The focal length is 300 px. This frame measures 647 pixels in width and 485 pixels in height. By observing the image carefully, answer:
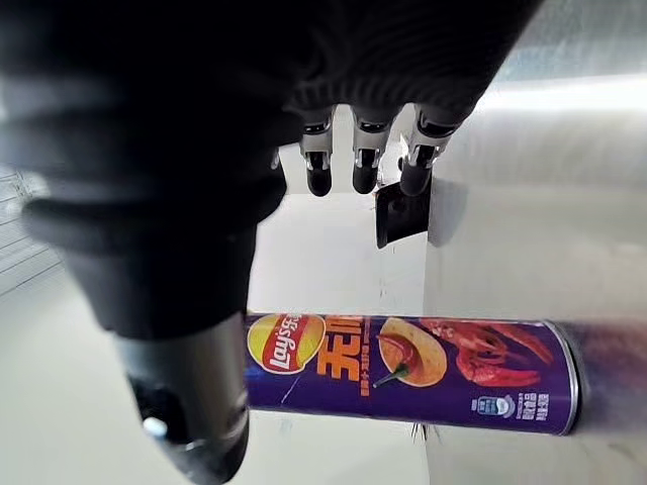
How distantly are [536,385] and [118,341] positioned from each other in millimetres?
177

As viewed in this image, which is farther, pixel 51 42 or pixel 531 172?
pixel 531 172

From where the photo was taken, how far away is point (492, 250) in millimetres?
277

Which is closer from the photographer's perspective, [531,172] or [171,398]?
[171,398]

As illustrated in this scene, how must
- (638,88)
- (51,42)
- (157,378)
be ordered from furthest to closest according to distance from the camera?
(638,88), (157,378), (51,42)

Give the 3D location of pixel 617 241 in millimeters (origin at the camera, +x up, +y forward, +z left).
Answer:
(5, 133, -133)

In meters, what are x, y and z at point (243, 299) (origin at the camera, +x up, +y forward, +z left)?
(-0.010, 0.067, 0.016)

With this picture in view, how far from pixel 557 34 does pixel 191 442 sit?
0.818 feet

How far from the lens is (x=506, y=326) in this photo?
170mm

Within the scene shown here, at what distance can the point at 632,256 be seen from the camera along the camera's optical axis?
124 mm

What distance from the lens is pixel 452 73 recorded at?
0.216 feet

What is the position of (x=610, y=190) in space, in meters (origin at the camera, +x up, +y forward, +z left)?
(0.029, 0.136, -0.132)

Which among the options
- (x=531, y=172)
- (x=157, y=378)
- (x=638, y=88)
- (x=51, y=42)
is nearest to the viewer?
(x=51, y=42)

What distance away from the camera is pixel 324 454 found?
695 millimetres

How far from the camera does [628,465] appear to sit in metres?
0.125

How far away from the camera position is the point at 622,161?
0.127 m

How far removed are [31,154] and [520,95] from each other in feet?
0.888

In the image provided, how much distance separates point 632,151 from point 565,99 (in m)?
0.061

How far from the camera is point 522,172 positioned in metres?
0.218

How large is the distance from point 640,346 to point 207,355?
0.539ft

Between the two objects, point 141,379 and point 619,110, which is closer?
point 141,379

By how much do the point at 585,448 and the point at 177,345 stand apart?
20.8 centimetres

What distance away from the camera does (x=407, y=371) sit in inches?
5.77
